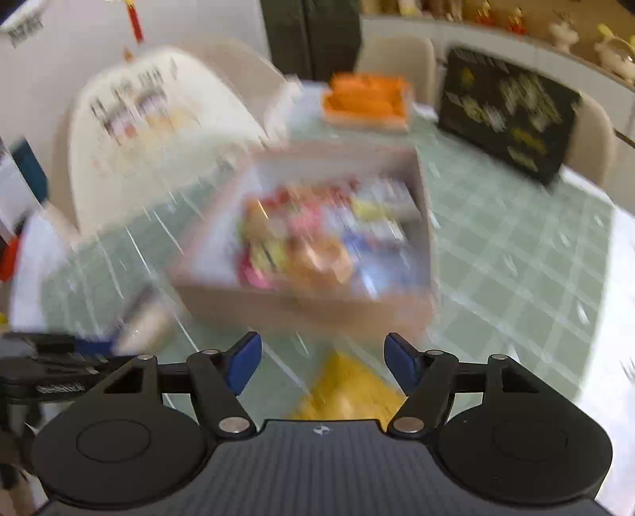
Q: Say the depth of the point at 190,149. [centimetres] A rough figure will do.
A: 40cm
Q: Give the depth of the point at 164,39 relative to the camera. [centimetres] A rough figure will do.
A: 108cm
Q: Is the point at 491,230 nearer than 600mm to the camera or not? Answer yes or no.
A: Yes
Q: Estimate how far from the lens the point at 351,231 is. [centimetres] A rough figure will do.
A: 26cm
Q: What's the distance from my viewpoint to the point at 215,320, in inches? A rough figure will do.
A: 9in
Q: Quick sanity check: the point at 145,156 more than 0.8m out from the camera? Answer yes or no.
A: No
